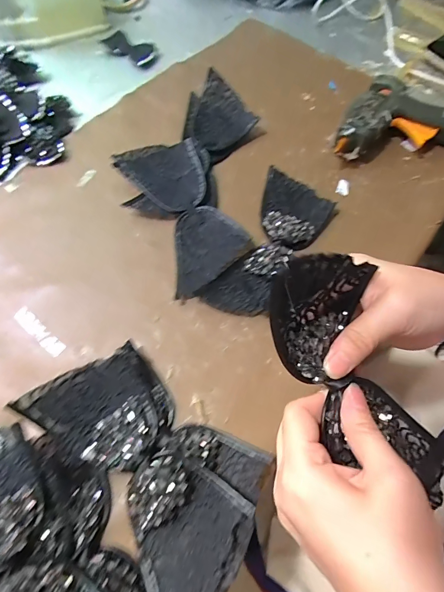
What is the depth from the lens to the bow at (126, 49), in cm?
54.9
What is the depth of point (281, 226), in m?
0.371
